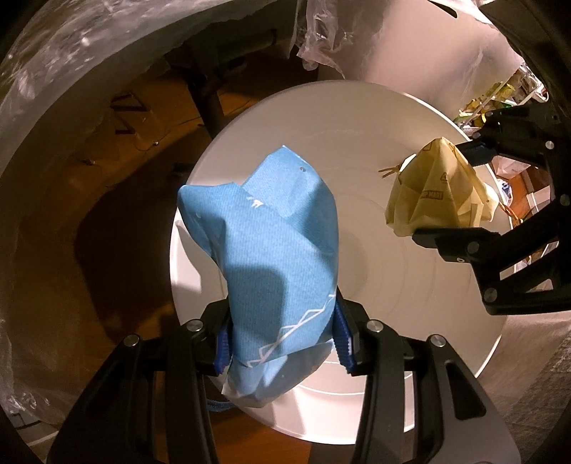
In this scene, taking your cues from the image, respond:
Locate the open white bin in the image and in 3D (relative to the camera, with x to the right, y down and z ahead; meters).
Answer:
(375,118), at (0.082, -0.103, 0.164)

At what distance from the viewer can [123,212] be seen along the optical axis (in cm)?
81.0

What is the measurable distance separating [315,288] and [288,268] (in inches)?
0.50

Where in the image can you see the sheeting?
(321, 36)

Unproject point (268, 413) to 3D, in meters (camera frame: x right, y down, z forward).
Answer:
(-0.009, 0.110, 0.102)

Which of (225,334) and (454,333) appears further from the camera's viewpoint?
(454,333)

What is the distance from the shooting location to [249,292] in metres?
0.065

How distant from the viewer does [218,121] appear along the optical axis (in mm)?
485

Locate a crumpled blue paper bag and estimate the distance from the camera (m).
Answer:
[271, 250], 0.067 m

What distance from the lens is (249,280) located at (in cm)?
6.5

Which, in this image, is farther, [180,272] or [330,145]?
[330,145]

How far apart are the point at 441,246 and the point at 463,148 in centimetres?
7.8

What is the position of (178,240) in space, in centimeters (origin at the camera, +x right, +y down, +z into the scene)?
(-6.2, 0.4, 12.0)

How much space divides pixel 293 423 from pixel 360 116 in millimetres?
239

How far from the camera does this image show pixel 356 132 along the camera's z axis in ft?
0.611

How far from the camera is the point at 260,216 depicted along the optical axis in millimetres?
69

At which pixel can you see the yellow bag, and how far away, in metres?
(435, 193), 0.090 metres

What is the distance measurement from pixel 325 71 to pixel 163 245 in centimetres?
107.8

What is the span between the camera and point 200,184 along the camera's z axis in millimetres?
135

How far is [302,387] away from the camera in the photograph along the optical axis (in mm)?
142

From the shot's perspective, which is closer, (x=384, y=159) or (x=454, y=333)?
(x=454, y=333)
